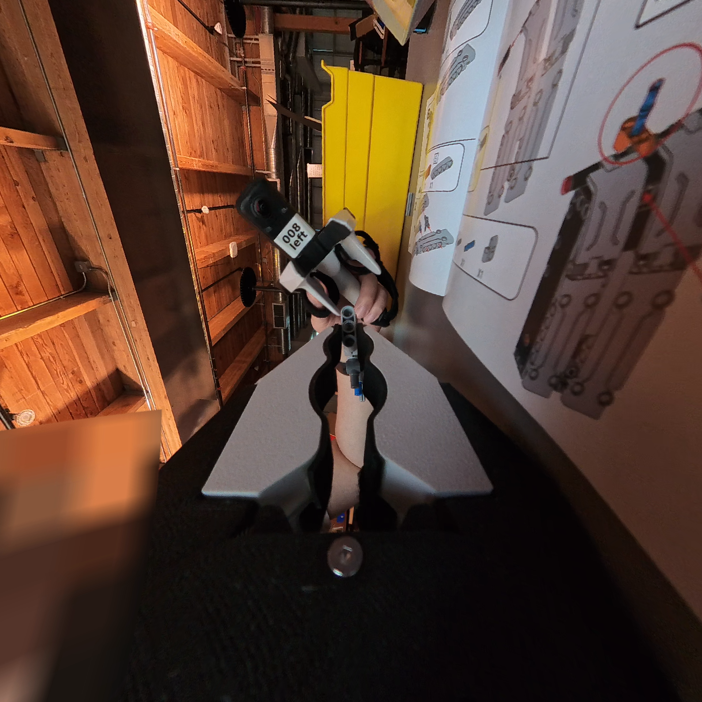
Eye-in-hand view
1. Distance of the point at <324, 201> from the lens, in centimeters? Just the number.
35.5
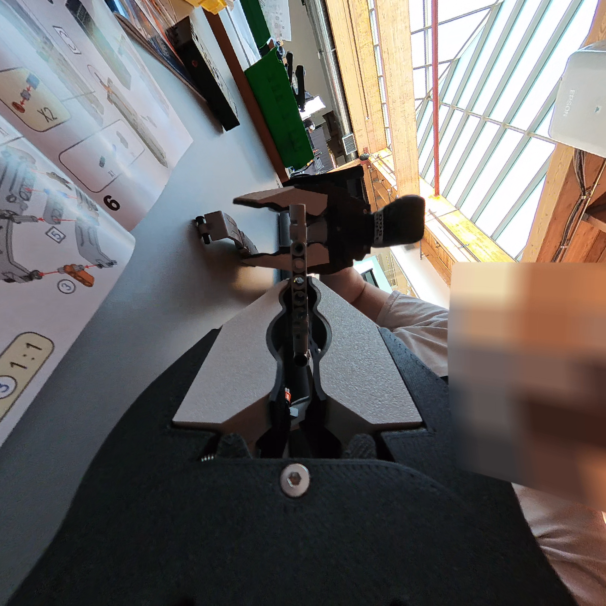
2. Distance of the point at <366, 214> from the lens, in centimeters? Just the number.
30.3
